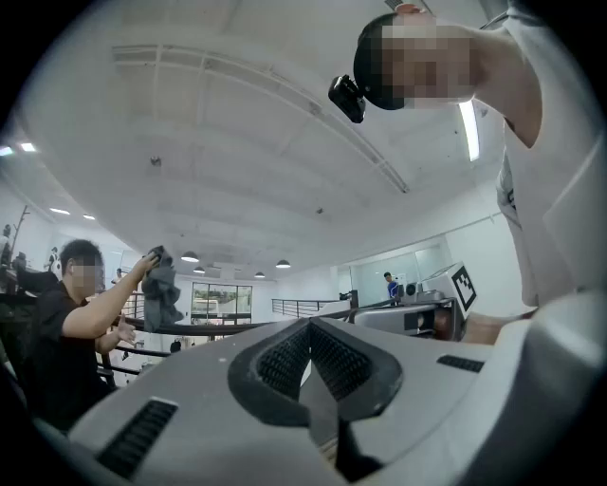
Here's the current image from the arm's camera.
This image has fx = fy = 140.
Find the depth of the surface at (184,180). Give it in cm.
Roughly 255.6 cm.

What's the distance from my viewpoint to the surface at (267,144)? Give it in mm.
It's roughly 2110 mm from the lens.

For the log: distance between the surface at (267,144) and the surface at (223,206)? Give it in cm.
roughly 228.6 cm

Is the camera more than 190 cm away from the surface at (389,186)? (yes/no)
Yes

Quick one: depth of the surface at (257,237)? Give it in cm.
It's about 521.1 cm away.

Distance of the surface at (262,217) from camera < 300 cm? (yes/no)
No

